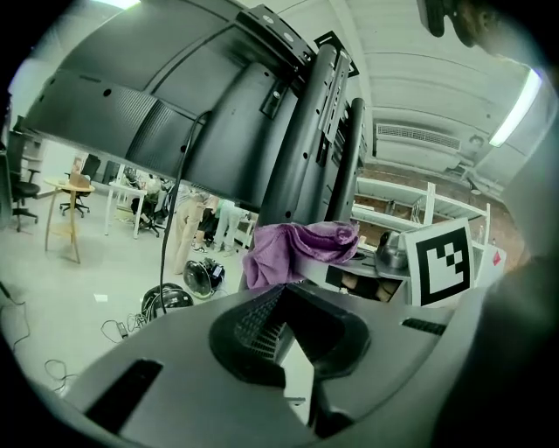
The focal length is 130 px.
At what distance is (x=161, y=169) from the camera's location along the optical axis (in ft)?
0.486

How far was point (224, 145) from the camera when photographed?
7.31 inches

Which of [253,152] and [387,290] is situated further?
[253,152]

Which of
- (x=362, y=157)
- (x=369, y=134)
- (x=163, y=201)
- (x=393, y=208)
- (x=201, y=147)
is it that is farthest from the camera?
(x=163, y=201)

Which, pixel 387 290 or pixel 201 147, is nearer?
pixel 387 290

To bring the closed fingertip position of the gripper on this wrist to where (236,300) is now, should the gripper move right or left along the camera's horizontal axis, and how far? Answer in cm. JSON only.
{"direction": "left", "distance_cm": 3.7}

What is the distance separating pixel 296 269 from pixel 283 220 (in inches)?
2.66

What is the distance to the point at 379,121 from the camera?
140.3cm

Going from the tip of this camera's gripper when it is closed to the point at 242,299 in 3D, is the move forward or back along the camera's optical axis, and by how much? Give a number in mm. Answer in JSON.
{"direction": "back", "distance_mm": 32}

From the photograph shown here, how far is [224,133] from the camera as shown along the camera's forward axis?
0.600ft

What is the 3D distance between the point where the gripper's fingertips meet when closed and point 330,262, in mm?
45

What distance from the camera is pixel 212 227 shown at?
2501 millimetres

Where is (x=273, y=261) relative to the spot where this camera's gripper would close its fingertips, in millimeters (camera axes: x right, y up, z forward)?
(-15, 11, 26)

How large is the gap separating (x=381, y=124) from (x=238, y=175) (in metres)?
2.247

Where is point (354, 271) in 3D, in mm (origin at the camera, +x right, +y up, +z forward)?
(67, -45, 106)

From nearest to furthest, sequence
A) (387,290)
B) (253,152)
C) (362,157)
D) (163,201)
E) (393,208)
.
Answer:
(387,290) < (253,152) < (362,157) < (393,208) < (163,201)

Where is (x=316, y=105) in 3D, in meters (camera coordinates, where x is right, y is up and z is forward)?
(0.062, 0.199, 0.179)

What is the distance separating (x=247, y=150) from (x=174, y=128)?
12.7 centimetres

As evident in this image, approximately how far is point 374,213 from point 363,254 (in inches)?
66.13

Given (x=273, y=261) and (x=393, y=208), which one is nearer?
(x=273, y=261)

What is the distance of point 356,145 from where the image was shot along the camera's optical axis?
1.087 feet

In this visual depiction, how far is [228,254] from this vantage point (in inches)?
94.48

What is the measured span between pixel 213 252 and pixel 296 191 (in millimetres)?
2561

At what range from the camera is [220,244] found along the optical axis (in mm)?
2417

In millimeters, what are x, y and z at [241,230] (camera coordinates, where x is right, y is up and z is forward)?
(-1048, -247, 3479)

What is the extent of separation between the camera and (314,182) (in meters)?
0.355

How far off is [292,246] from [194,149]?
20.2 cm
